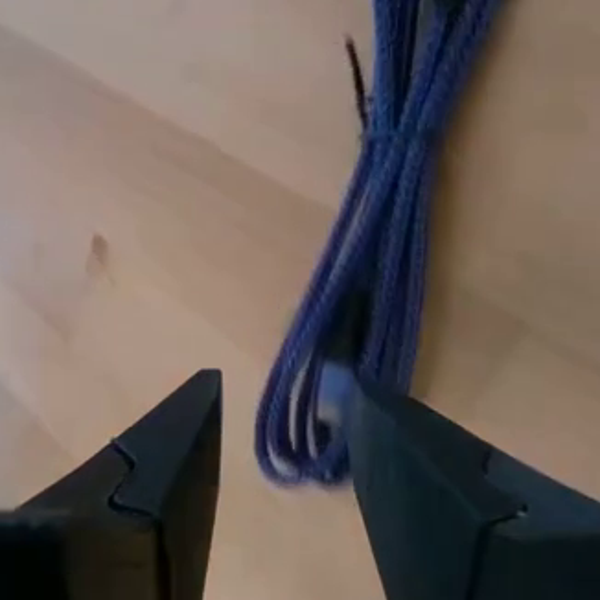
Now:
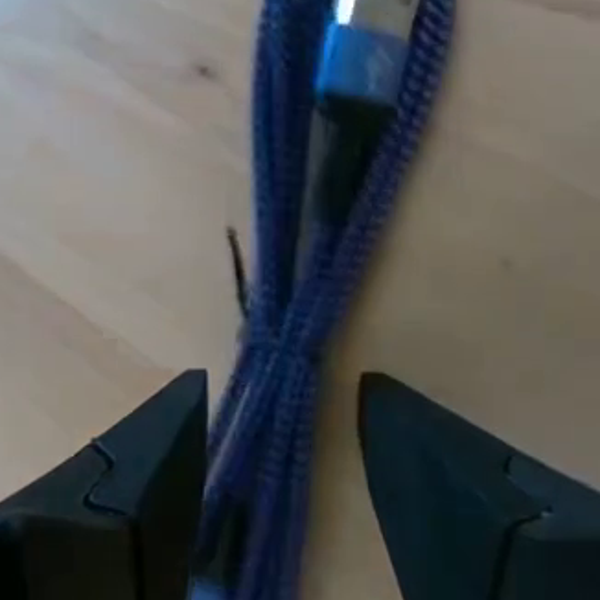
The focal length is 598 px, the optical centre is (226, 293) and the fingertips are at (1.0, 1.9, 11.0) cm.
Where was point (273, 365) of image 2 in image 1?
[391, 156]
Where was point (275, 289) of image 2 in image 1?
[393, 85]
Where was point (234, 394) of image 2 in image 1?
[355, 195]
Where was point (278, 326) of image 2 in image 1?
[396, 121]
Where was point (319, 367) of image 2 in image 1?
[436, 149]
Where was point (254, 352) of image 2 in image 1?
[374, 146]
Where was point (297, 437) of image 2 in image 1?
[414, 221]
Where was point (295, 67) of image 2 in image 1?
out of view
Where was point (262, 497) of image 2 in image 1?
[381, 287]
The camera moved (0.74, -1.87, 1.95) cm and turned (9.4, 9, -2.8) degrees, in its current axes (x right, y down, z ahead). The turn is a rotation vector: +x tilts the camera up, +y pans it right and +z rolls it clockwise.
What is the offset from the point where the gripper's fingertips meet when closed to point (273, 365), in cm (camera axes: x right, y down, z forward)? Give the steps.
Same point in image 1: (391, 156)
Lens distortion: small
Corrected for the turn = (391, 156) rotated by (-9.4, -9, 2.8) degrees = (294, 265)
Disparity in y = 265 - 365 = -100 px
Pixels from centre = 265 - 293 = -28 px
Depth = (focal length × move down - pixels from centre × move ahead) / disparity = (598 × (-1.87) - (-28) × 1.95) / (-100) = (-1118.26 - (-54.6)) / (-100) = -1063.66 / (-100) = 10.6 cm
Right of the camera = (x - centre x) × depth / focal length = (273 - 226) × 10.6 / 598 = 0.8 cm
Down from the camera = (y - centre y) × depth / focal length = (365 - 293) × 10.6 / 598 = 1.3 cm
From the fingertips = (right, down, depth) - fingertips = (0.8, 1.3, 10.6) - (1.0, 1.9, 11.0) = (-0.2, -0.6, -0.4) cm
Between the fingers? yes
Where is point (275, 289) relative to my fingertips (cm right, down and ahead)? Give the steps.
Same point in image 1: (393, 85)
Lens distortion: small
Corrected for the turn = (393, 85) rotated by (-9.4, -9, 2.8) degrees = (297, 200)
Disparity in y = 200 - 289 = -89 px
Pixels from centre = 200 - 293 = -93 px
Depth = (focal length × move down - pixels from centre × move ahead) / disparity = (598 × (-1.87) - (-93) × 1.95) / (-89) = (-1118.26 - (-181.35)) / (-89) = -936.91 / (-89) = 10.5 cm
Right of the camera = (x - centre x) × depth / focal length = (275 - 226) × 10.5 / 598 = 0.9 cm
Down from the camera = (y - centre y) × depth / focal length = (289 - 293) × 10.5 / 598 = -0.1 cm
From the fingertips = (right, down, depth) - fingertips = (0.9, -0.1, 10.5) - (1.0, 1.9, 11.0) = (-0.1, -2.0, -0.5) cm
Between the fingers? no
